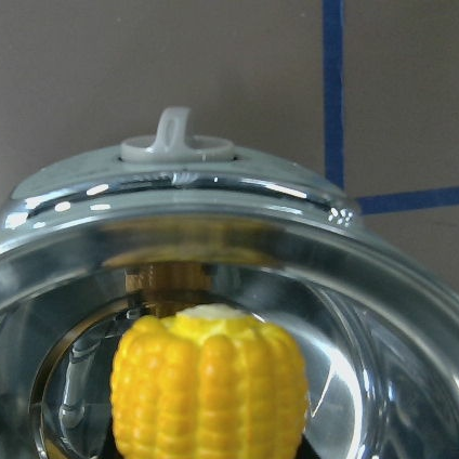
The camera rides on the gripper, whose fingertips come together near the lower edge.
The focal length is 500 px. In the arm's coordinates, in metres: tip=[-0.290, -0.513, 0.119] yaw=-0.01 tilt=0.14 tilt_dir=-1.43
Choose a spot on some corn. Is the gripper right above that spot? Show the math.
Corn: at (208, 379)
Going straight down, the gripper lands at: (177, 314)
Error right in the image ≈ 0.000 m
Error up in the image ≈ 0.038 m (measured in the arm's xy plane; from this camera angle, the point appears below the landing spot)
Image right, in the arm's axes = (cos(yaw), sin(yaw)) = (cos(-0.01), sin(-0.01)) = (1.000, -0.010)
Image up, in the arm's axes = (-sin(yaw), cos(yaw)) = (0.010, 1.000)
Move = error right × image right + error up × image up = 0.000 × (1.000, -0.010) + 0.038 × (0.010, 1.000) = (0.000, 0.038) m
Goal = tip + move = (-0.290, -0.513) + (0.000, 0.038) = (-0.290, -0.475) m
Length of the move = √(0.000² + 0.038²) = 0.038 m
Lined up (within 0.02 m)? 0.038 ≥ 0.02, so no
